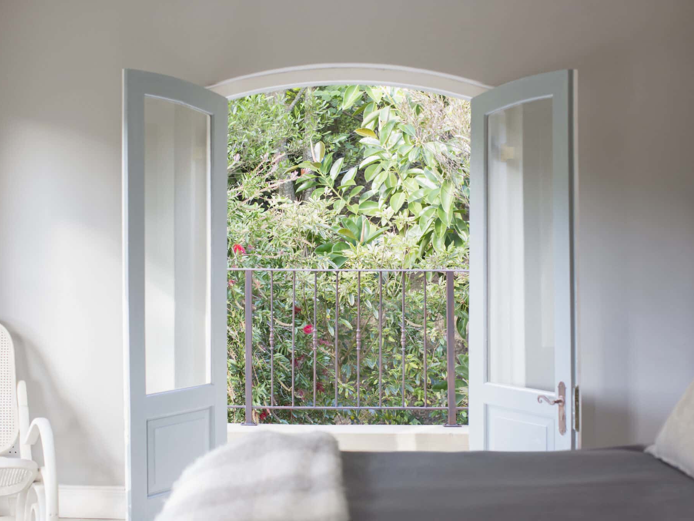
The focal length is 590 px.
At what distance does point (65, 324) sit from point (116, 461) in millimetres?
711

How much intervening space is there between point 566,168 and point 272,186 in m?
3.22

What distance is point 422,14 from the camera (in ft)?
9.27

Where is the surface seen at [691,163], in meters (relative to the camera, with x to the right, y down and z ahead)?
(1.54, -0.43, 2.68)

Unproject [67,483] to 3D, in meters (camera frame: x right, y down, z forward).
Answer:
(-1.36, 1.09, 2.86)

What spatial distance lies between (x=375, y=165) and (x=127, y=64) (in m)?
2.52

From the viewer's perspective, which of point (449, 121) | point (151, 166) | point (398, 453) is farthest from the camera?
point (449, 121)

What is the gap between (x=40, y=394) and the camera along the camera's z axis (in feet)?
9.40

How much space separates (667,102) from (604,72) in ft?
1.00

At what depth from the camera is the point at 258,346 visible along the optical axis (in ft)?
15.2

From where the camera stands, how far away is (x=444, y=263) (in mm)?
4834

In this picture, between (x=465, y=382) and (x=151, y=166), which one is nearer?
(x=151, y=166)

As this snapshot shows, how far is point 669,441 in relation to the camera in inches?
53.8

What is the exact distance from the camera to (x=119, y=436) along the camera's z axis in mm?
2839

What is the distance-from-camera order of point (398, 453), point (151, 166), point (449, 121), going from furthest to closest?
point (449, 121) > point (151, 166) > point (398, 453)

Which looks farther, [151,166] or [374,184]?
[374,184]

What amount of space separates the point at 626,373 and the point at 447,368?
69.1 inches

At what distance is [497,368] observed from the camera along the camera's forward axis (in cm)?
266

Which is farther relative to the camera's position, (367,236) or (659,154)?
(367,236)

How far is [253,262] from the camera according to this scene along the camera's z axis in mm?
4836

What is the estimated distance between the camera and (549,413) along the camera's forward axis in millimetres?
2369

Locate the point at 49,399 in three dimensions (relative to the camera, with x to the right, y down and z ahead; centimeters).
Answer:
(-146, 68, 287)

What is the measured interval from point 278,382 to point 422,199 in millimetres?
1904
